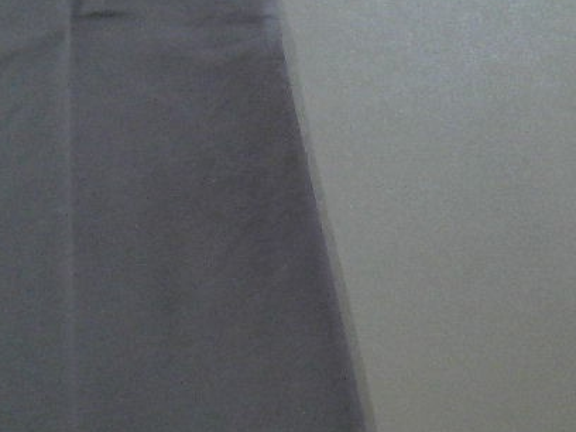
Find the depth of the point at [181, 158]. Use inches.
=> I'd say 12.3 in.
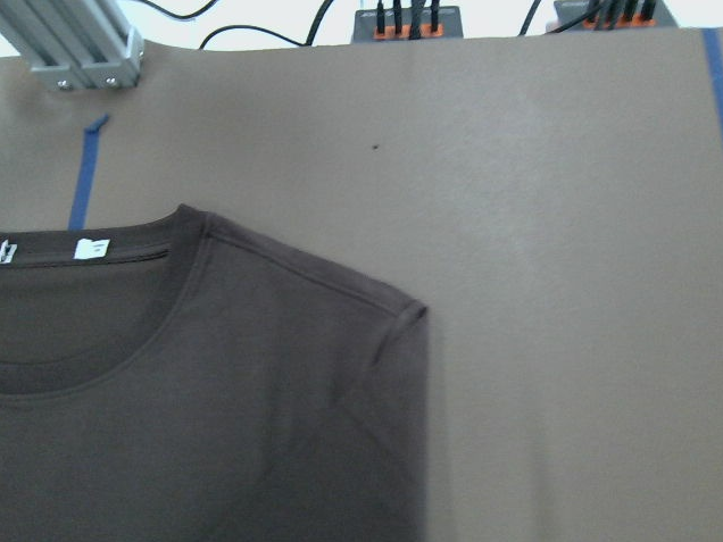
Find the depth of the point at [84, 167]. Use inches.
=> I'd say 13.3 in.
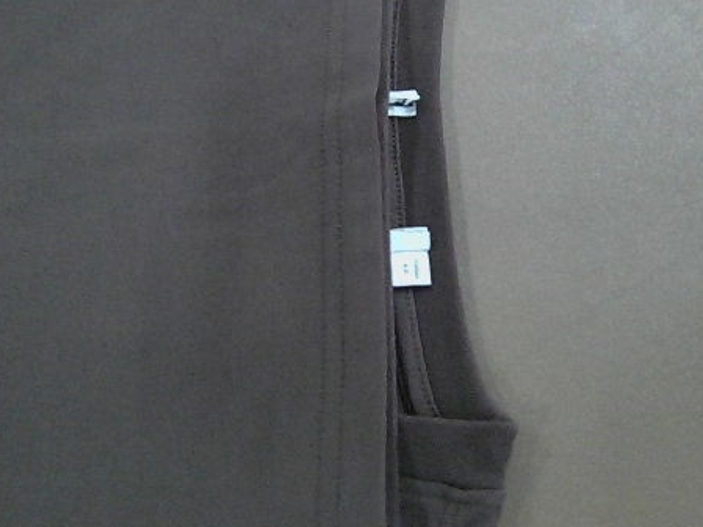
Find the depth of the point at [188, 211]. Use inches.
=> I'd say 9.7 in.
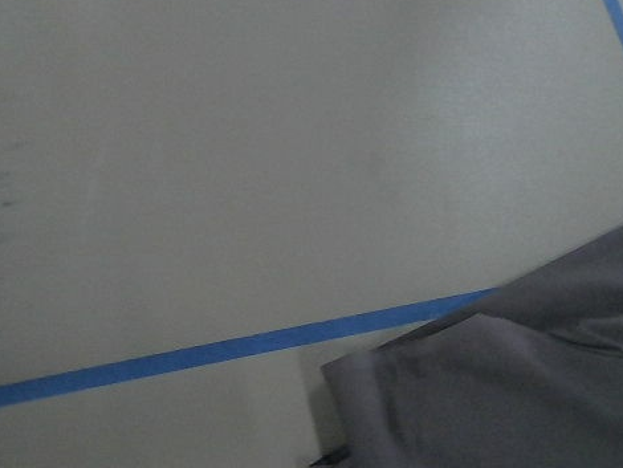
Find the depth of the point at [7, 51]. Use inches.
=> I'd say 14.2 in.
